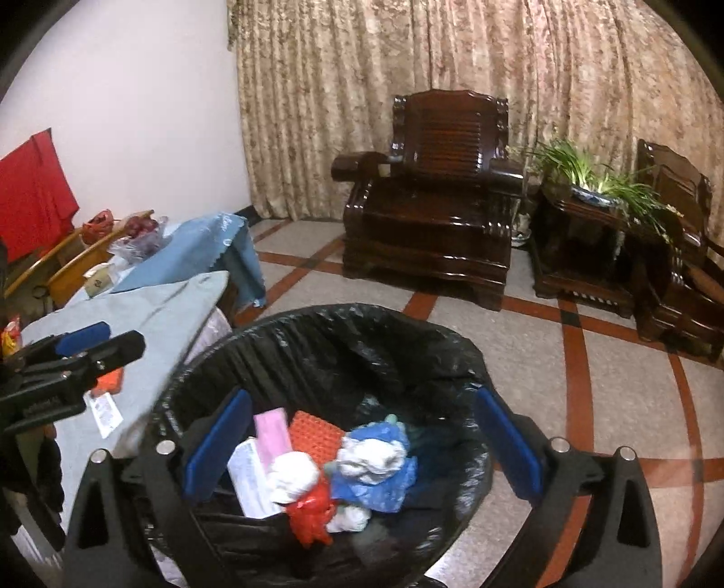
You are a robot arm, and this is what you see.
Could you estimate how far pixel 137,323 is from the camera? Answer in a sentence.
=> The z-distance from the camera to pixel 137,323 is 41.4 centimeters.
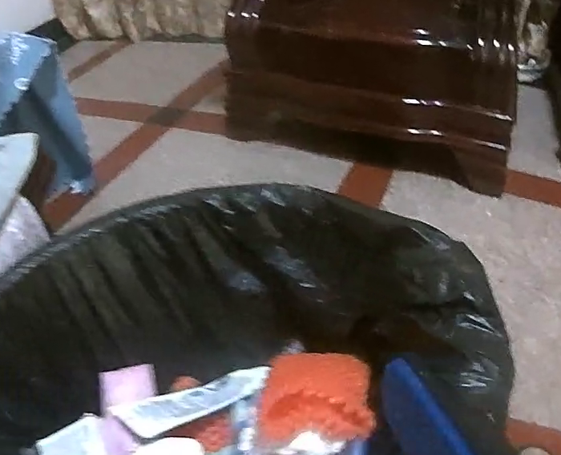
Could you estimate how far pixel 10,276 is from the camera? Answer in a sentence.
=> The z-distance from the camera to pixel 10,276 is 31.3 centimeters.
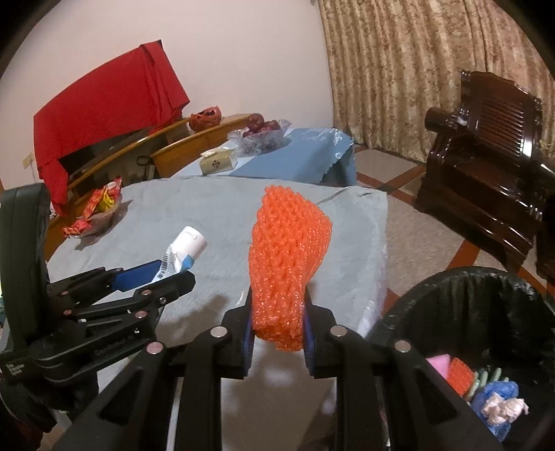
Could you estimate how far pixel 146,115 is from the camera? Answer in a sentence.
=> The z-distance from the camera to pixel 146,115 is 104.7 centimeters.
